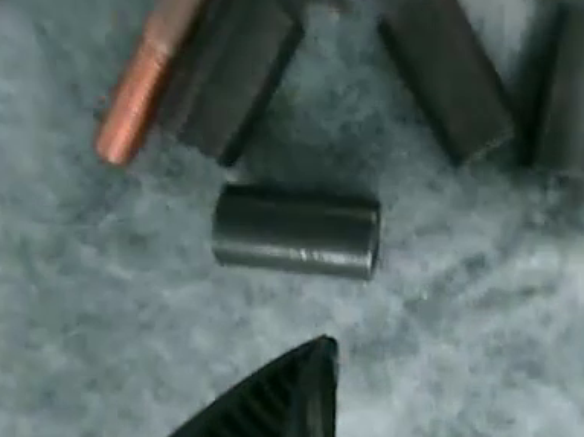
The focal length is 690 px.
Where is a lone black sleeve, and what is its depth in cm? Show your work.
Position in the image: (298, 232)
Endpoints: (212, 220), (379, 238)
Span in pixels = √((379 − 212)² + (238 − 220)²) = 168 px
True span ≈ 3.5 cm
Depth = focal length × true span ÷ span in pixels = 690 × 3.5 ÷ 168 = 14.4 cm
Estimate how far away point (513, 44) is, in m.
0.151
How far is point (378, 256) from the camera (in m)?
0.156
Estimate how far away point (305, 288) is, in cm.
15.8
